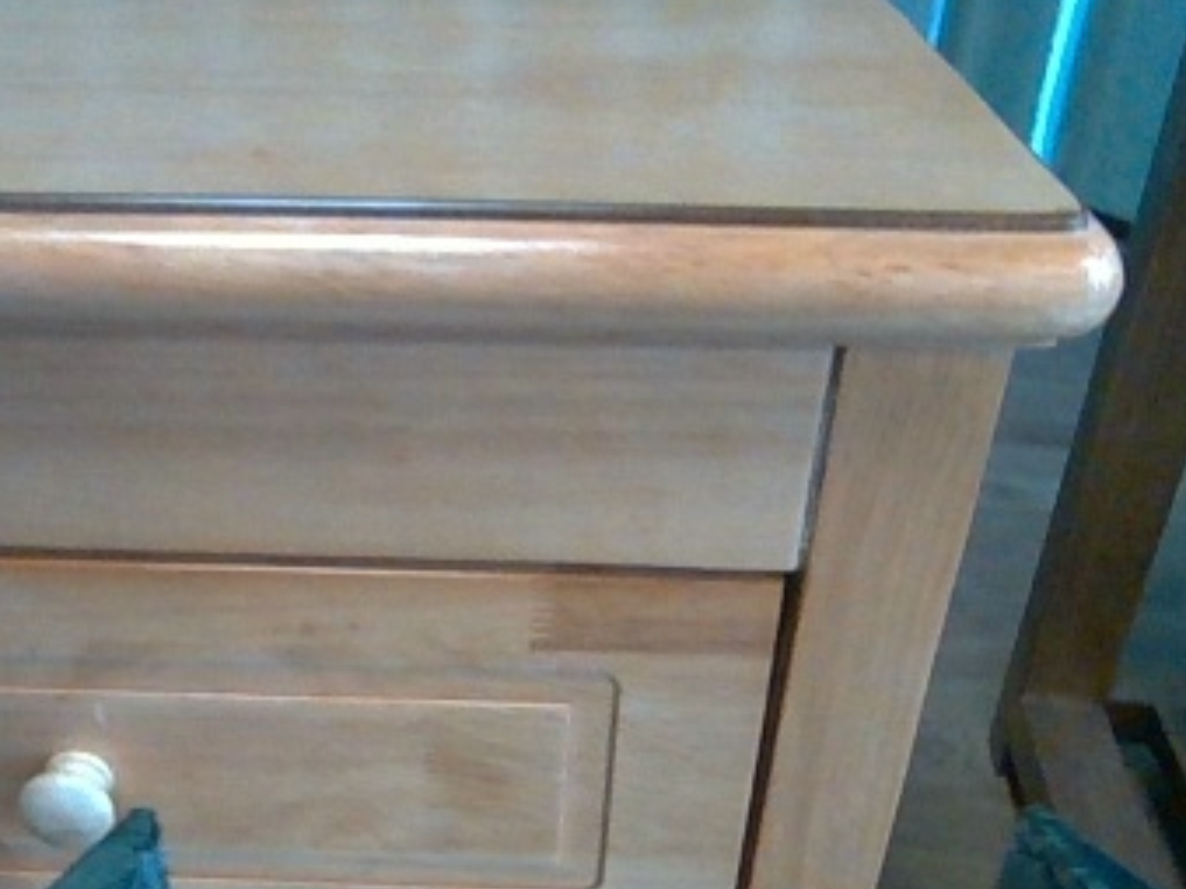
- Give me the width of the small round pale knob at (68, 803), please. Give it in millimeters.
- 25 mm
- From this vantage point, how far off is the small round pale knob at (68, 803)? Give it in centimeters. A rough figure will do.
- 37 cm
